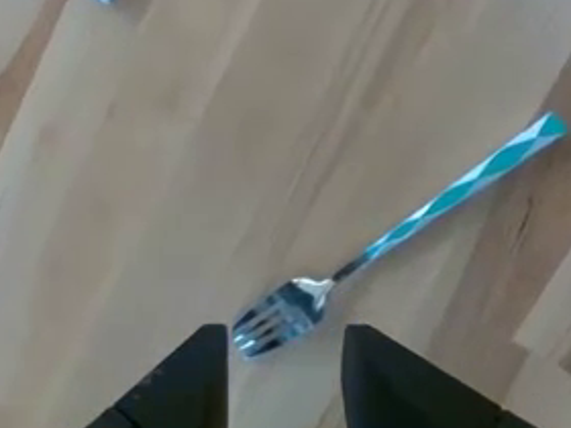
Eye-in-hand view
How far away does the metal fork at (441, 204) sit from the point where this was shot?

It's 30.7 centimetres away.

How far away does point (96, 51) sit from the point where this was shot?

It's 32.9 centimetres away.

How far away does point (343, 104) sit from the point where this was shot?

It's 31.6 centimetres away.

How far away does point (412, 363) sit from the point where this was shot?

It's 9.1 centimetres away.

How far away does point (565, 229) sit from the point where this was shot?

It's 30.7 centimetres away.

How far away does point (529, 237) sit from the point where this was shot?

It's 31.0 centimetres away.

